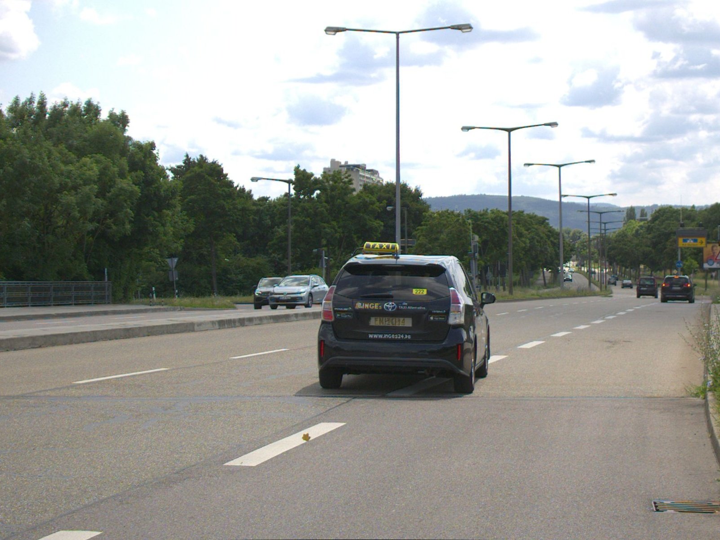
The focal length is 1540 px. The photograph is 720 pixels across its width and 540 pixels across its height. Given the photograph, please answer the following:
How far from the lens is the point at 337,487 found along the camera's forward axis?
1034cm

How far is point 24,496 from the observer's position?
9.65m

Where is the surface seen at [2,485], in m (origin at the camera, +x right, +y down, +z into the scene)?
(-2.35, 1.41, 10.13)

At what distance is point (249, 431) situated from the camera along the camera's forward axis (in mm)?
13502

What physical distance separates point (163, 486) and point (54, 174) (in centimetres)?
5540

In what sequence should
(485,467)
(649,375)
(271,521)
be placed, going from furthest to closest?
(649,375), (485,467), (271,521)

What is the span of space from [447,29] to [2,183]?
752 inches

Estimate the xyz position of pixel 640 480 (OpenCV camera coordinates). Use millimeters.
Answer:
(1978, 1479, 10909)

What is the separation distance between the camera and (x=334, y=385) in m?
16.8

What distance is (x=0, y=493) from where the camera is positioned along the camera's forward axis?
979cm

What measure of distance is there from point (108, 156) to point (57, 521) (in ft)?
200

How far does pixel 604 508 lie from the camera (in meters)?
9.74

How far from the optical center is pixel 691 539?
8.65m

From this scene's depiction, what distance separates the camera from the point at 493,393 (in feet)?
58.0

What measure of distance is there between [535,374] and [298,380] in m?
3.77

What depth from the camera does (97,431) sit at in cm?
1315

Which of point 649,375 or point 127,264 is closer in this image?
point 649,375

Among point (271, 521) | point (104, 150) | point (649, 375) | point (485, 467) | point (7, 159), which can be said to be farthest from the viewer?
point (104, 150)

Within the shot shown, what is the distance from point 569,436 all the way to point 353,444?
204 cm

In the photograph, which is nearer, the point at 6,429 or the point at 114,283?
the point at 6,429

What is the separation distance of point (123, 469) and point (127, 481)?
45 cm

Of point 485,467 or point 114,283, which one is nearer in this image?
point 485,467

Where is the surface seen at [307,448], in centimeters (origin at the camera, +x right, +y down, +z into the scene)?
(-43, 143, 1245)
